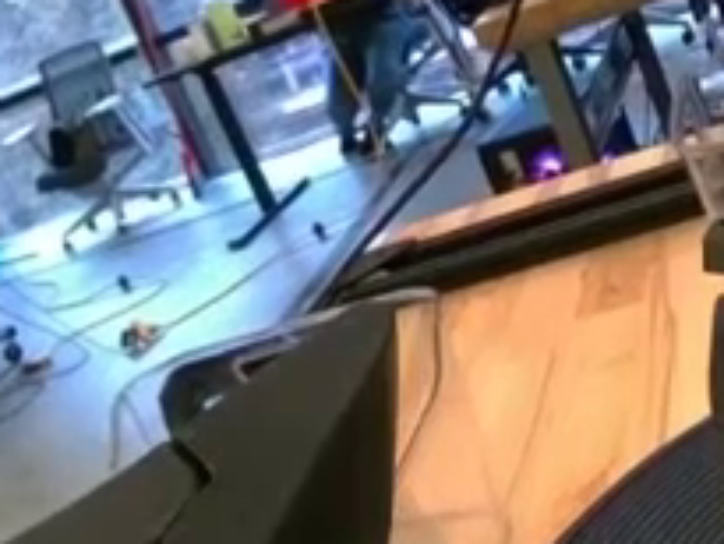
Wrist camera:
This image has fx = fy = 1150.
Give the depth of the spot at (404, 471) relative to the camera. Measure in m. Number only.
0.60
Depth to the spot at (577, 453), please. Measure in m. Number only.
0.54
Can you see whether the spot at (40, 326) or the spot at (26, 464) is farther from the camera?
spot at (40, 326)
I want to know how far the spot at (273, 210) is from the camera. Measure in m. Number only.
4.90
distance camera the spot at (326, 143)
Measure in m. Number only.
5.03
Quick check: how far is the spot at (26, 464) from the spot at (404, 471) in m? Number only.
3.05
The spot at (284, 492) is how far from the camera in m? Number only.
0.07
Taking depth into account, what's the distance between the spot at (577, 453) and the spot at (284, 492) in m? Number only.
0.48
